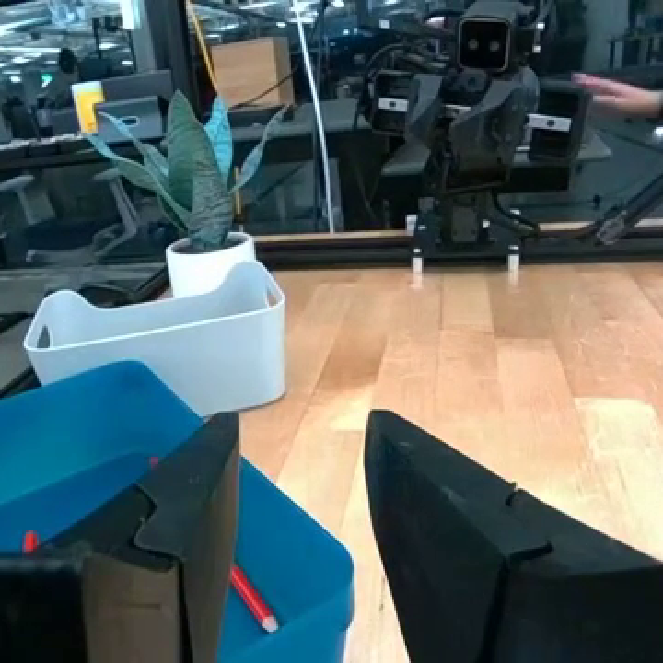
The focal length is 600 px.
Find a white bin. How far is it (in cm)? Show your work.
Location: (203, 337)
Opposite edges: (35, 369), (285, 329)
Apparent size = √((285 - 35)² + (369 - 329)²) = 253 px
True size ≈ 18.0 cm
Distance = focal length · true size / apparent size = 600 · 18.0 / 253 = 42.7 cm
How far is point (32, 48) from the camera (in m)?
2.920
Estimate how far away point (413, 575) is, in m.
0.082
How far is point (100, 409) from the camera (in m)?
0.412
